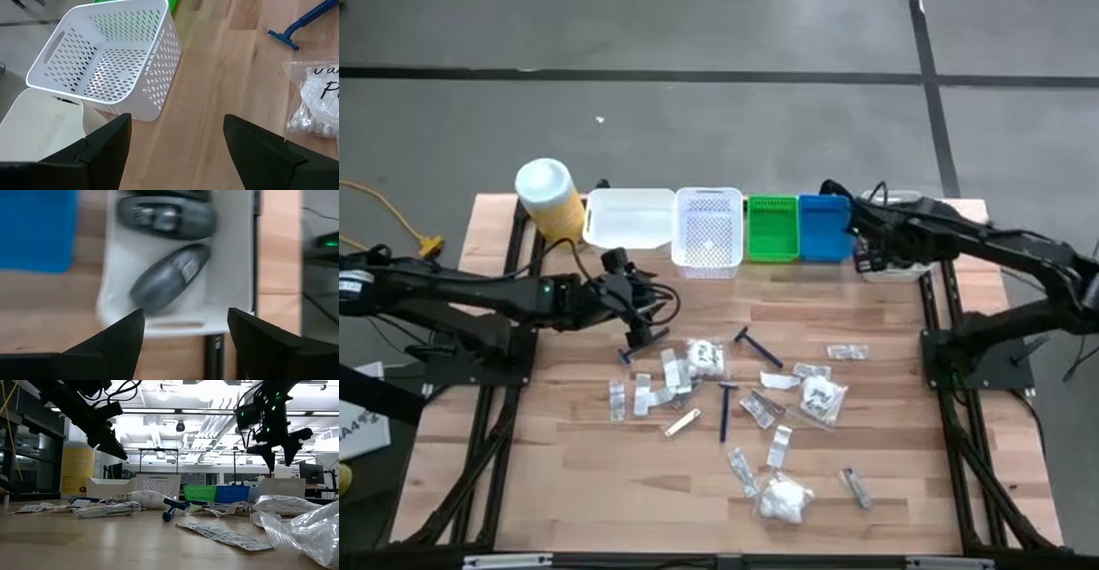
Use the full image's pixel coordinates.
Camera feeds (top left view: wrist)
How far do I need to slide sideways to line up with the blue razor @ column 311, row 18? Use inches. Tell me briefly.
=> Roughly 6.5 inches right.
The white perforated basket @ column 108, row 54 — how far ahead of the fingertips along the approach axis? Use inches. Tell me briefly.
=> 10.3 inches in the pointing direction.
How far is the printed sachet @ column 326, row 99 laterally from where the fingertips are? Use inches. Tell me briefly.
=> For the printed sachet @ column 326, row 99: 5.1 inches right.
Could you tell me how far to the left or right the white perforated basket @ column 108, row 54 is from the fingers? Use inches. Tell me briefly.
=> About 4.2 inches left, I think.
